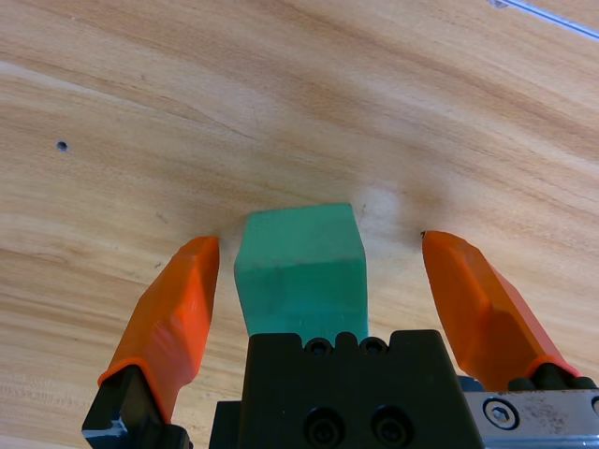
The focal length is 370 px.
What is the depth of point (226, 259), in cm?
15.9
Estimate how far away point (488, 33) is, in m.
0.118
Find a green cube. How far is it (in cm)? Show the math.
Location: (299, 271)
Edges: (235, 279), (366, 270)
Span in pixels = sqrt((366 - 235)^2 + (279 - 270)^2) = 131 px
Actual span ≈ 4.0 cm
Distance = focal length * actual span / span in pixels = 370 * 4.0 / 131 = 11.3 cm
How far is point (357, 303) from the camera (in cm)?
11.4
